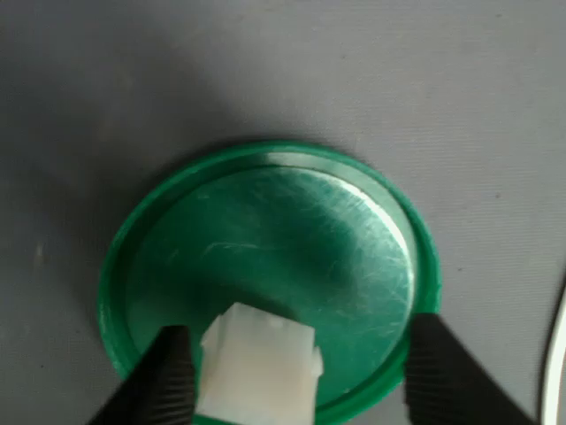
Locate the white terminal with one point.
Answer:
(258, 373)

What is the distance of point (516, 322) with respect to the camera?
160 millimetres

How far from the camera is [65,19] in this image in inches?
4.62

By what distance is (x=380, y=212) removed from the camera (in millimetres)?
142

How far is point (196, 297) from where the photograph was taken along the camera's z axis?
14.6 centimetres

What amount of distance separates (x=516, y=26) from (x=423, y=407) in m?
0.095

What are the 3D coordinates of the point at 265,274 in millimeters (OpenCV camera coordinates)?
(-5, 17, 146)

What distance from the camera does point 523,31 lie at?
0.127m

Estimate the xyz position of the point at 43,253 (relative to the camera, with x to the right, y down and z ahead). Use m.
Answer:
(-0.061, 0.011, 0.139)

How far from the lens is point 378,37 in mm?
125

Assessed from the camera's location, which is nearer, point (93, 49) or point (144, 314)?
point (93, 49)

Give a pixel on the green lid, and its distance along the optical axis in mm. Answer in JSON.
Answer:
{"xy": [265, 266], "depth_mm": 145}

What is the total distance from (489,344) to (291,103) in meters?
0.095

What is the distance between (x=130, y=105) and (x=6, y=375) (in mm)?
86

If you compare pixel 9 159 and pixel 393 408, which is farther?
pixel 393 408

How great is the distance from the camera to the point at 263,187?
0.137 meters

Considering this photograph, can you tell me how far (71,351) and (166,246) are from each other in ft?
0.140

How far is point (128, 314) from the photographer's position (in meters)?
0.147
